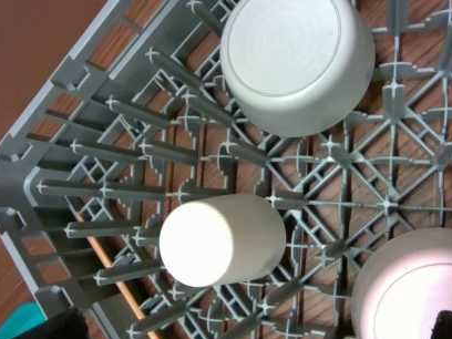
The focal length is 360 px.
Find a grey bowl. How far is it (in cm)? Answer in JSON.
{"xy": [294, 61], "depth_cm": 24.0}
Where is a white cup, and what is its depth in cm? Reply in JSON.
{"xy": [223, 239], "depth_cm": 23.1}
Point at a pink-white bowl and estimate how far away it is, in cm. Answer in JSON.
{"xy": [444, 286], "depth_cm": 20.1}
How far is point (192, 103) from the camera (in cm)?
28.6
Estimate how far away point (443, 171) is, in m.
0.281
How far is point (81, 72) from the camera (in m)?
0.321
